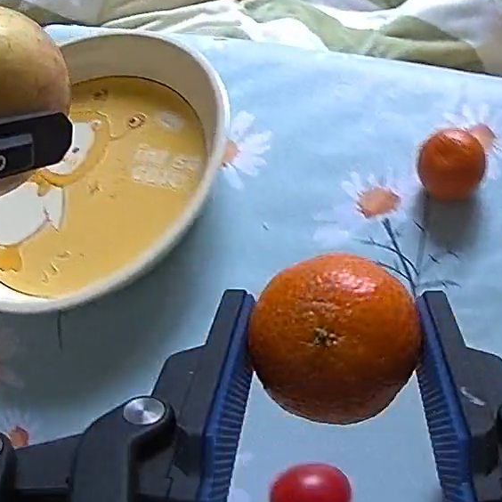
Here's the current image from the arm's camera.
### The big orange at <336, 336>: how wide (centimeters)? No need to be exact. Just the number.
3

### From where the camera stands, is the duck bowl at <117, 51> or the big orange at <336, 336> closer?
big orange

